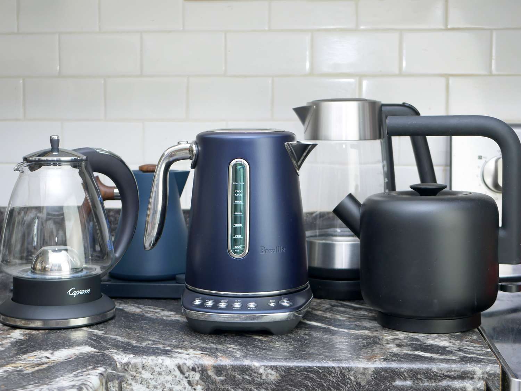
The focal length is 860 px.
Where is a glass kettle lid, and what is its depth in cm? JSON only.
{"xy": [54, 154], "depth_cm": 110.1}
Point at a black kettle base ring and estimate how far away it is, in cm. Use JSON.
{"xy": [429, 324], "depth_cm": 105.3}
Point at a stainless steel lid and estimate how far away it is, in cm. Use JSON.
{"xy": [341, 119], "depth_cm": 119.7}
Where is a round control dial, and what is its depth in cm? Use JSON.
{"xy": [493, 174], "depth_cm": 137.5}
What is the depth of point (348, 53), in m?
1.444
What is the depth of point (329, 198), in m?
1.274
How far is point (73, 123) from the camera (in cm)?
150.1
